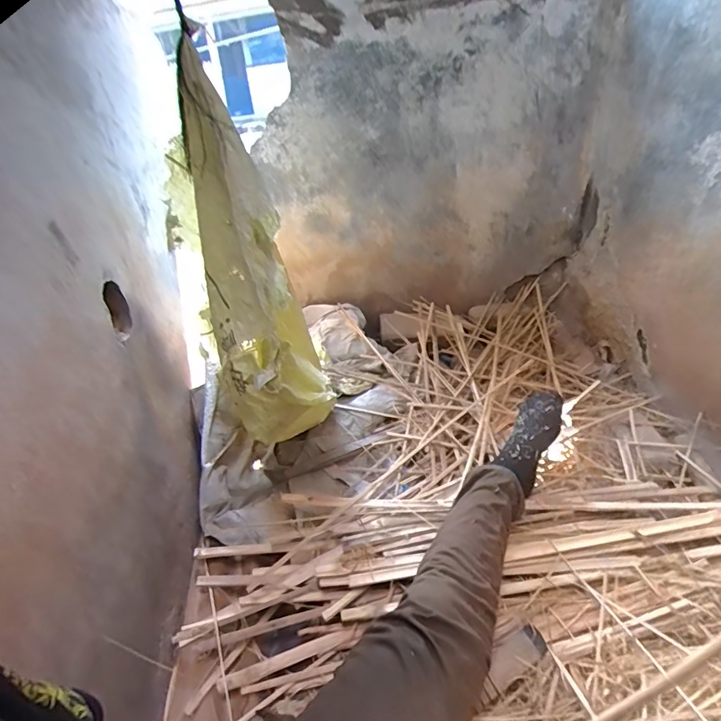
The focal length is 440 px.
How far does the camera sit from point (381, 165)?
4.328 ft

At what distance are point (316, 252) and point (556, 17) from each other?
89.5 cm

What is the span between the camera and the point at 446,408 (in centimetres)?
113.4

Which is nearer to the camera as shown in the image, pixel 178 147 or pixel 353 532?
pixel 178 147

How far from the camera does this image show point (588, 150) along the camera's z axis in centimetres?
133.3

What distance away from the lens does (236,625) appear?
30.91 inches

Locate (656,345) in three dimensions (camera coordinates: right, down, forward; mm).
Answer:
(802, -41, 1204)

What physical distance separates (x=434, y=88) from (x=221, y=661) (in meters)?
1.41

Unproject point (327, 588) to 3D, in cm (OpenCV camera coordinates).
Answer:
(-6.1, 41.9, 81.7)

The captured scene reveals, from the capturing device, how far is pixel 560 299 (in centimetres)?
160.5

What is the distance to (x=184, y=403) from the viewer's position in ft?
3.22

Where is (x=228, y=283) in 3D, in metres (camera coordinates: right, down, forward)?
(-0.218, -0.127, 0.733)

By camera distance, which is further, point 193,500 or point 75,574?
point 193,500

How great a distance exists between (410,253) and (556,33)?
68.5 centimetres

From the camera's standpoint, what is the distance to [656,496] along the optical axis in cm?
90.7

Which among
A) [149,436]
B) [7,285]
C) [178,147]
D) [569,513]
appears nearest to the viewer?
[7,285]

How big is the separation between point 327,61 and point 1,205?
0.92 meters

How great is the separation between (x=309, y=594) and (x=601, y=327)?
1165 millimetres

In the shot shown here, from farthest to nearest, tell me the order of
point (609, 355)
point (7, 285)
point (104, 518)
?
point (609, 355) → point (104, 518) → point (7, 285)

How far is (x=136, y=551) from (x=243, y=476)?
1.104ft

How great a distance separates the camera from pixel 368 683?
50.0 cm

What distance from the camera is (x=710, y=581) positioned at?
75.6 centimetres

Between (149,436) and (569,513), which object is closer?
(149,436)
